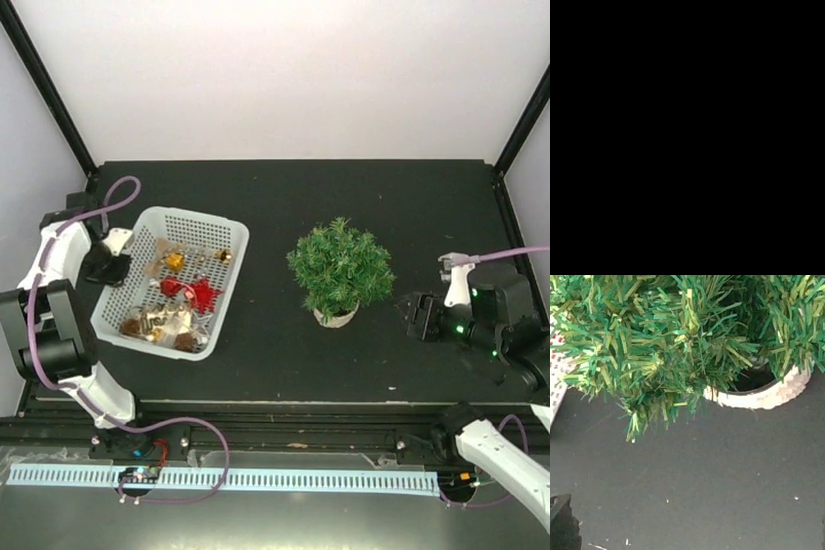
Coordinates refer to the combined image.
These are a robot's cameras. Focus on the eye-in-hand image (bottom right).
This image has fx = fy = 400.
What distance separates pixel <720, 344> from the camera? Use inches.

approx. 8 in

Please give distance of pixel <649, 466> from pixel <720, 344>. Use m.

approx. 0.26 m

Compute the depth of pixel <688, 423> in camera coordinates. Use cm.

approx. 43 cm

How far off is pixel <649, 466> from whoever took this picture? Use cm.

approx. 44 cm

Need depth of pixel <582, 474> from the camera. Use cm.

approx. 48 cm

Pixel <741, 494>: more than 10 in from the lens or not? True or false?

true

